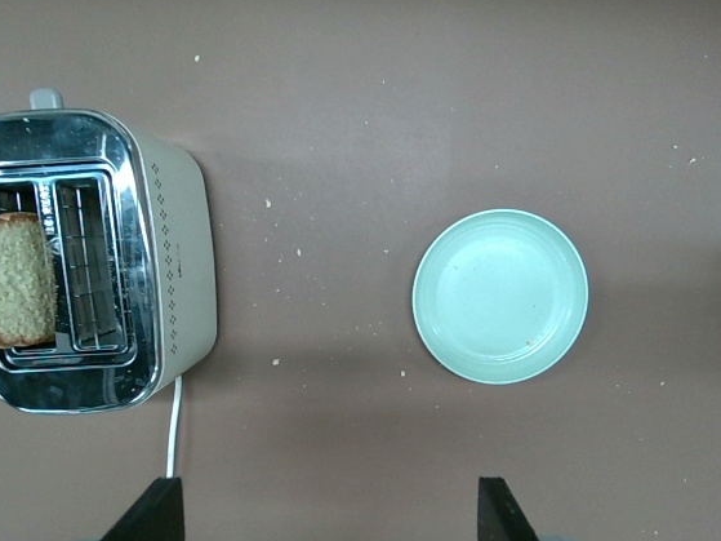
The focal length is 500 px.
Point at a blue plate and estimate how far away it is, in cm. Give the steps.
Position in the image: (502, 287)
Edges: (500, 209), (500, 384)
Size in the image = 384 - 209 = 175 px
Physical size: about 19.9 cm
Depth = focal length * physical size / size in the image = 500 * 19.9 / 175 = 56.9 cm
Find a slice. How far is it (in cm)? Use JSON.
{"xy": [3, 264], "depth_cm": 37.8}
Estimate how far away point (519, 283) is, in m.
0.571
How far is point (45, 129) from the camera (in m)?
0.384
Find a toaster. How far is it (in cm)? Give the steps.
Position in the image: (118, 196)
Edges: (69, 109), (107, 410)
Size in the image = sqrt((107 - 69)^2 + (410 - 109)^2) = 303 px
Physical size: about 24.1 cm
Depth = focal length * physical size / size in the image = 500 * 24.1 / 303 = 39.8 cm
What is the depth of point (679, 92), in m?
0.551
